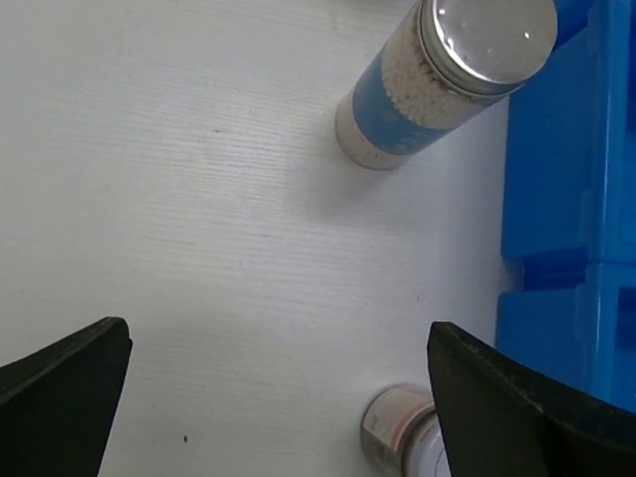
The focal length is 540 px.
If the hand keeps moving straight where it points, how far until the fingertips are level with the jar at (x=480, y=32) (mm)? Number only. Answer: 132
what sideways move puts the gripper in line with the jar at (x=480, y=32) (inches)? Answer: right by 3
